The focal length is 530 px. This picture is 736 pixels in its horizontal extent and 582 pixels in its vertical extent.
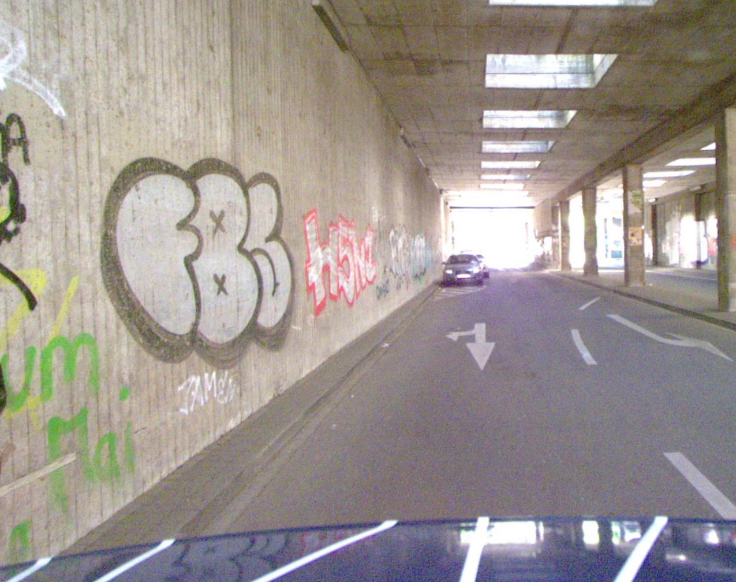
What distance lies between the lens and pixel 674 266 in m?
32.3

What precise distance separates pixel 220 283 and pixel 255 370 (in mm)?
1034

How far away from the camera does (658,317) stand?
34.8ft

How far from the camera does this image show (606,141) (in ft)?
48.0

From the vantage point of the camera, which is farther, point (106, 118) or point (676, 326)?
point (676, 326)

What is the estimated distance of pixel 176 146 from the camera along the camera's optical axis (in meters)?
4.08

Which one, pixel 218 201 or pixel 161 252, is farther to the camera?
pixel 218 201

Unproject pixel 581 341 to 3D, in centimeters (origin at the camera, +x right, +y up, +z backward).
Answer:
(377, -90, -874)

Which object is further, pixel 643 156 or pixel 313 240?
pixel 643 156

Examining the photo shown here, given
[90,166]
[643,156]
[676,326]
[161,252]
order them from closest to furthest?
[90,166] → [161,252] → [676,326] → [643,156]

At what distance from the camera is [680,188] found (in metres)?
28.0

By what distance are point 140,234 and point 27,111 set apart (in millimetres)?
970

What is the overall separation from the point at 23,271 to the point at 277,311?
122 inches

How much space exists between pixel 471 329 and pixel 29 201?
29.4 feet

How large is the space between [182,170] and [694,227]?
108 ft

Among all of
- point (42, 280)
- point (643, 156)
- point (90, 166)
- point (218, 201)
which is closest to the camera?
point (42, 280)

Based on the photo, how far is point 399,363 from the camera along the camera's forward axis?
8142 mm

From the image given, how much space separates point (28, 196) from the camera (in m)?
2.90

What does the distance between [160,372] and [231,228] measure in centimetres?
143

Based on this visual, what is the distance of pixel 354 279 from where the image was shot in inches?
365

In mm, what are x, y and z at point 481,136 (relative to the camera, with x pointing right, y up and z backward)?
(3351, 4488, -14731)

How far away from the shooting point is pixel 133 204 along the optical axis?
12.0 feet

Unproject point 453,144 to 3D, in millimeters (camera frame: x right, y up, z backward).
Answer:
(2760, 4602, -16129)
